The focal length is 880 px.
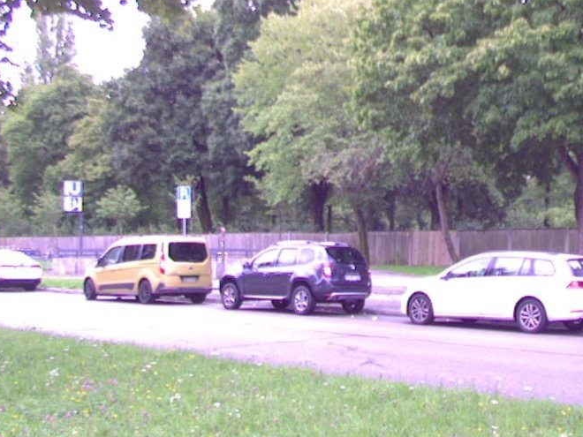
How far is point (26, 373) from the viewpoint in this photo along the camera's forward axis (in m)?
9.04

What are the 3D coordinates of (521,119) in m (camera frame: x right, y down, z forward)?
(5.99, -2.53, 22.39)

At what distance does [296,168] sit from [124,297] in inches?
650

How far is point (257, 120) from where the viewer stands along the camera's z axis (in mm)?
41831

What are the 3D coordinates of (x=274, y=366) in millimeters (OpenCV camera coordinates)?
(-183, 1762, 10920)

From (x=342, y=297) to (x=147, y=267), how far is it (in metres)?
6.75

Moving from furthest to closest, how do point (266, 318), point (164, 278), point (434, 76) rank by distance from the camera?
point (164, 278)
point (434, 76)
point (266, 318)

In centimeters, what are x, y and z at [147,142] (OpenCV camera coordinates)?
(-970, -513, 6374)

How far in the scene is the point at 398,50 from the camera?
928 inches

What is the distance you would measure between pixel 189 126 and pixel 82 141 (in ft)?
45.7

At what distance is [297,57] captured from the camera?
143ft

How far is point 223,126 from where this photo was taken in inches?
2301

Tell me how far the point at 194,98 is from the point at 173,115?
950 cm

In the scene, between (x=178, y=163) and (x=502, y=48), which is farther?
(x=178, y=163)

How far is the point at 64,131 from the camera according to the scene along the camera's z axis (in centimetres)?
8022

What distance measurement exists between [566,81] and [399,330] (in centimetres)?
773

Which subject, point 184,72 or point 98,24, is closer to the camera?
point 98,24

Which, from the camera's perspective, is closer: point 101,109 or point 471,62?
point 471,62

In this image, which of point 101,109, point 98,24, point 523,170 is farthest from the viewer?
point 101,109

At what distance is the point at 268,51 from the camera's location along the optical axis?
40628 mm

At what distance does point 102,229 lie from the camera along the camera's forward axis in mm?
73742

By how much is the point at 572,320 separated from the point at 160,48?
173 feet

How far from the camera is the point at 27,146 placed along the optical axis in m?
81.2
